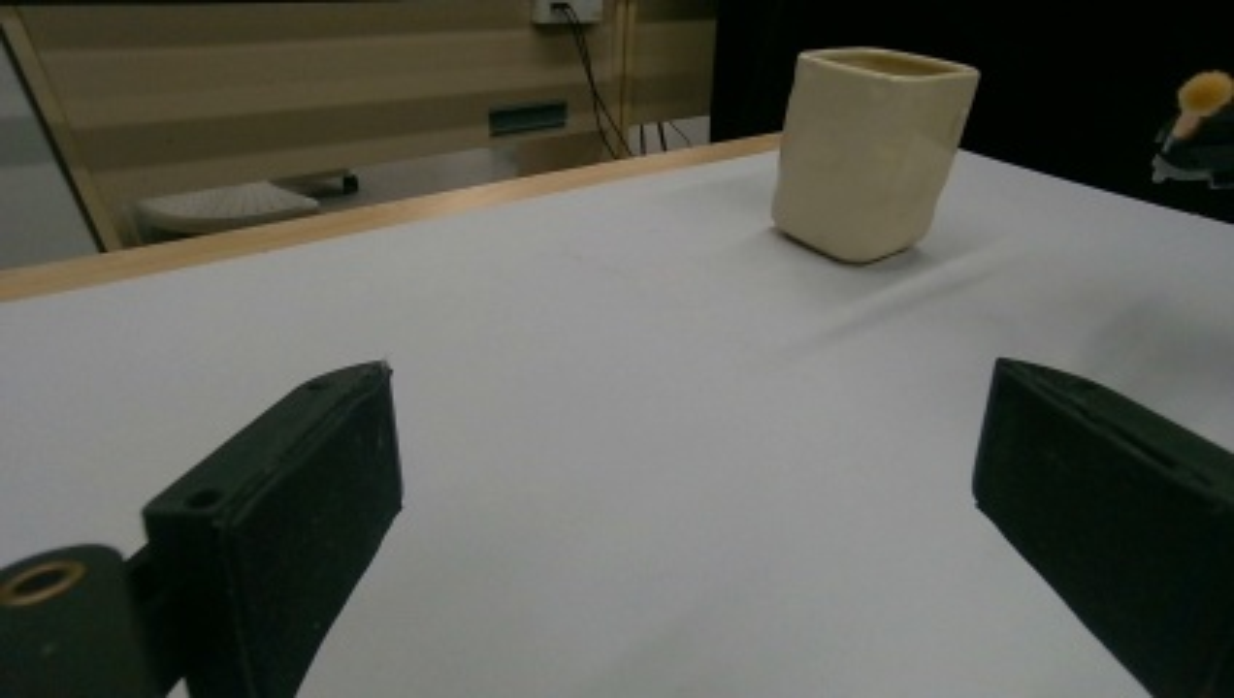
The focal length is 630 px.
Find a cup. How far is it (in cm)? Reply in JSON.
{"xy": [880, 100], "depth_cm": 32.3}
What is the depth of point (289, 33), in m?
1.180
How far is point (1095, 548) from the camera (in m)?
0.074
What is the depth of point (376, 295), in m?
0.326
